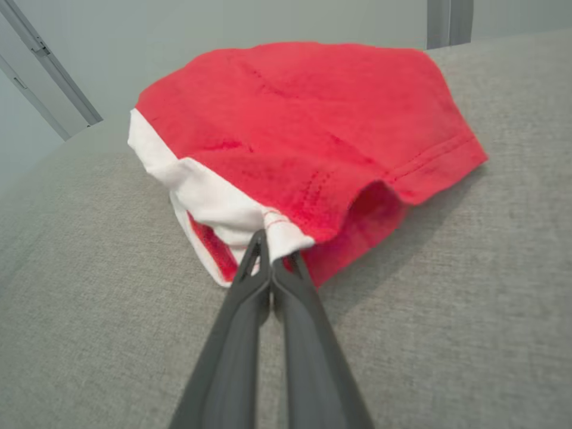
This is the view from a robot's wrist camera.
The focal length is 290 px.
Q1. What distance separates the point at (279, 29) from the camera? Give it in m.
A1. Looks like 0.595 metres.

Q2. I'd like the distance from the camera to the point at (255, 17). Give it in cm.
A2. Roughly 59.2 centimetres from the viewpoint.

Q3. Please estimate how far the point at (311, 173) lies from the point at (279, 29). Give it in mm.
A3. Straight line: 608 millimetres.

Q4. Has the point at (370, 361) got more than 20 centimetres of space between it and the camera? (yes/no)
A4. No

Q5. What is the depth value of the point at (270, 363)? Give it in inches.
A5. Depth: 4.6 inches.

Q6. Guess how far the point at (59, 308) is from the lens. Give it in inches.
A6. It's about 7.0 inches away.

